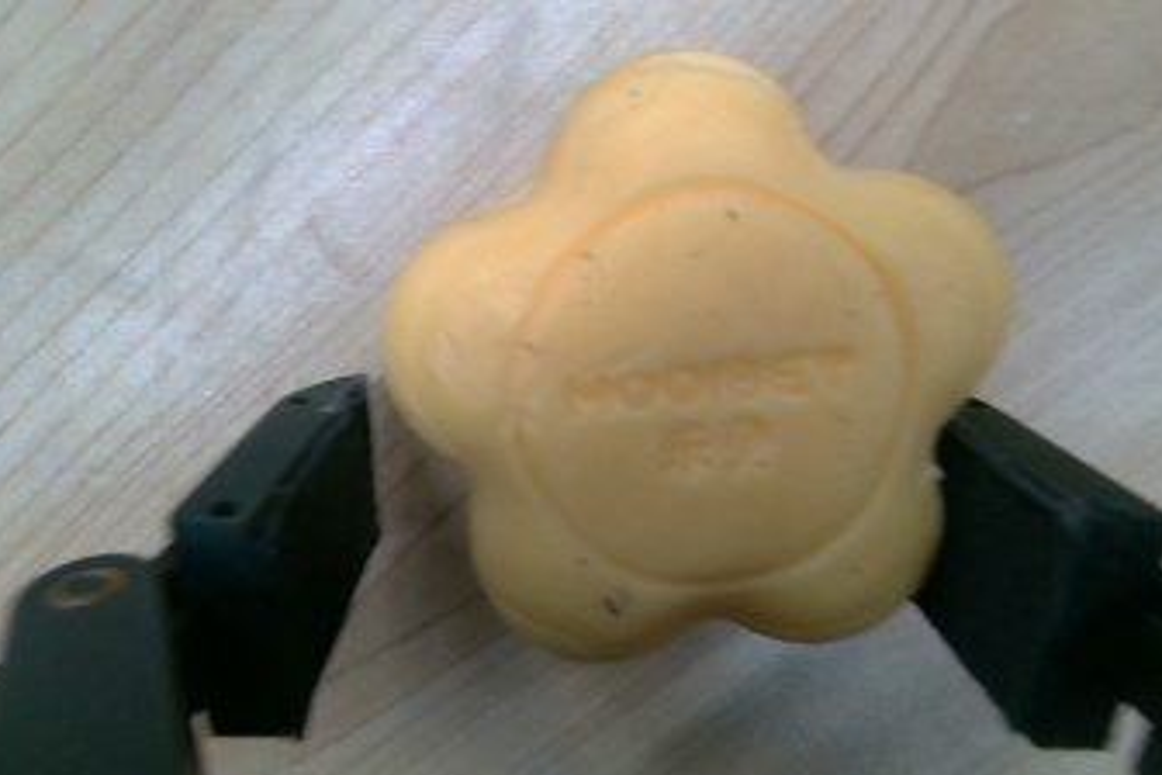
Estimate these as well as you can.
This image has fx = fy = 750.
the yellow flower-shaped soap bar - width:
5.3 cm
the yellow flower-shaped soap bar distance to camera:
5.9 cm
